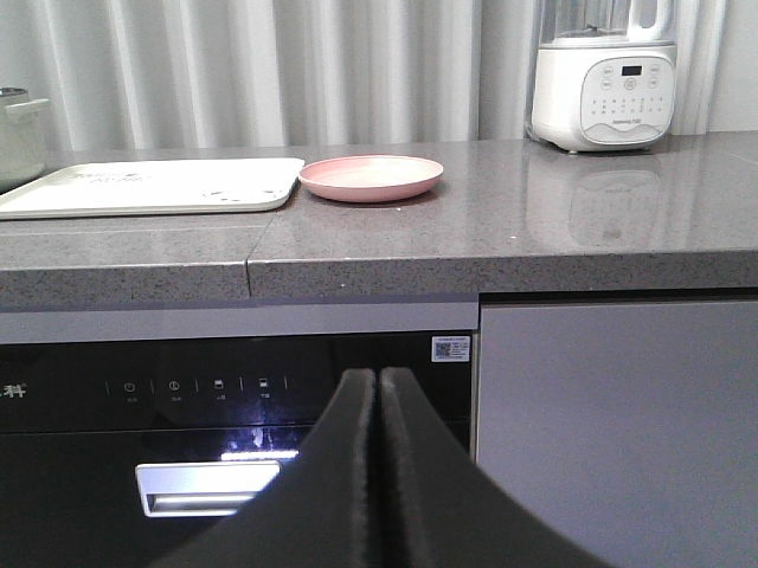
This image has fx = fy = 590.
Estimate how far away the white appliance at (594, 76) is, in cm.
91.7
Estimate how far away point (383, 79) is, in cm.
112.5
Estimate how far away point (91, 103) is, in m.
1.156
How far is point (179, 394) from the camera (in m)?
0.630
